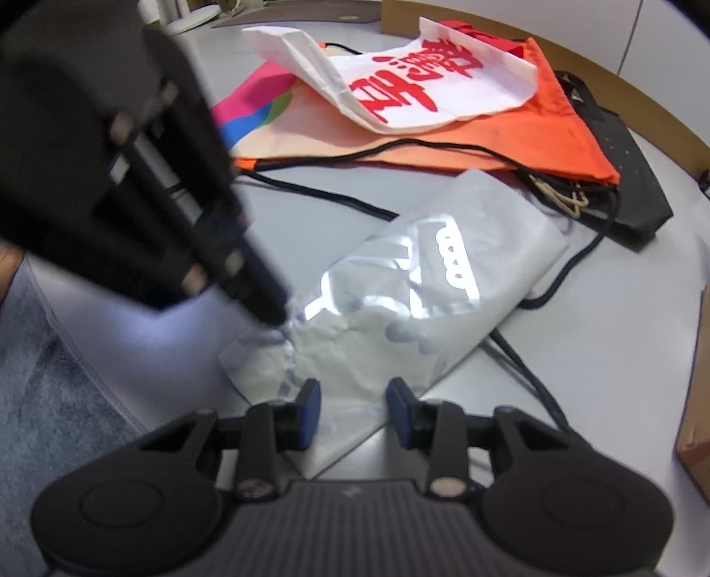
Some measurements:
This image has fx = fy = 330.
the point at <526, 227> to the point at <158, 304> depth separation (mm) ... 94
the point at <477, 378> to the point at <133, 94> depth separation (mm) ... 123
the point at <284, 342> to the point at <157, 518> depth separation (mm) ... 134
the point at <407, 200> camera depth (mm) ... 253
